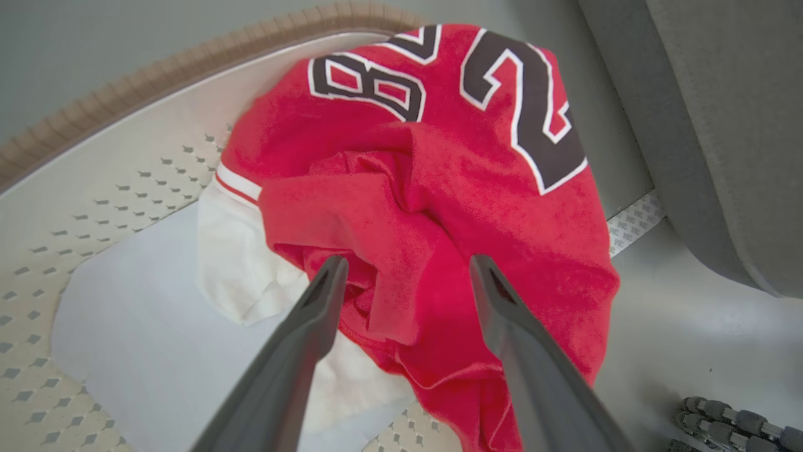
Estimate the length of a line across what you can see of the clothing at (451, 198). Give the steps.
True span ≈ 20.2 cm
Edges: (329, 55), (598, 370)
Span in the image = √((598 − 329)² + (370 − 55)²) = 414 px
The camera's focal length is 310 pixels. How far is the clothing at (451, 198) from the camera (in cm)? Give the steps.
Distance = focal length × true span / span in the image = 310 × 20.2 / 414 = 15.1 cm
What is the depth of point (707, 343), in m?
0.390
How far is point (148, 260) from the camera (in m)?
0.195
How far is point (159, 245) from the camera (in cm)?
19.8
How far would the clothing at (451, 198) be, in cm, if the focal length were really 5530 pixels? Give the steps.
Distance = focal length × true span / span in the image = 5530 × 20.2 / 414 = 269.8 cm
